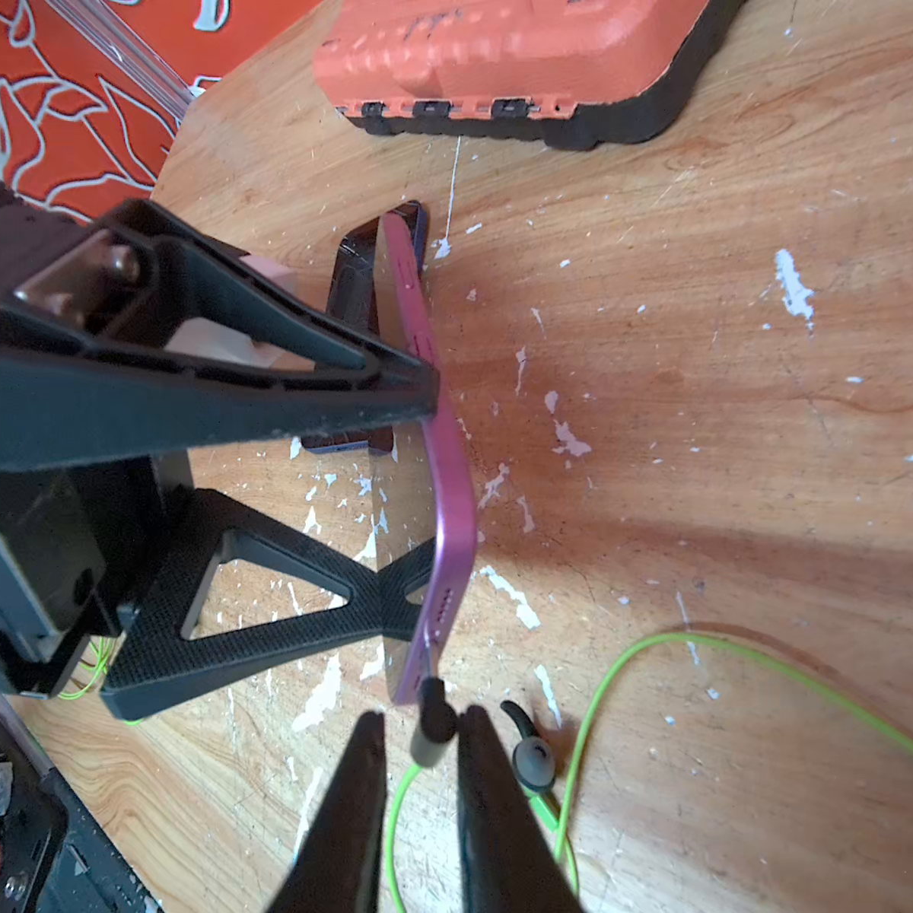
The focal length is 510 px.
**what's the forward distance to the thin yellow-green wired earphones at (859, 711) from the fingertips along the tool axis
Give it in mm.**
Around 28 mm to go.

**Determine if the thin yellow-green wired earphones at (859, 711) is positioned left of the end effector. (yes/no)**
no

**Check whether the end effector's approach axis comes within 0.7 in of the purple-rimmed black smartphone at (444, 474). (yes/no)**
no

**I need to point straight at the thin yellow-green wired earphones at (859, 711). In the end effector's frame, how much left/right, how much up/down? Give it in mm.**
Move 112 mm right and 29 mm down.

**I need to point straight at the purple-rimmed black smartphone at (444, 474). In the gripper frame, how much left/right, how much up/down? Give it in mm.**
You'd move 3 mm right and 35 mm up.

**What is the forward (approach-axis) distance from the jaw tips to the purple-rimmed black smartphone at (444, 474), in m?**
The purple-rimmed black smartphone at (444, 474): 0.03 m.

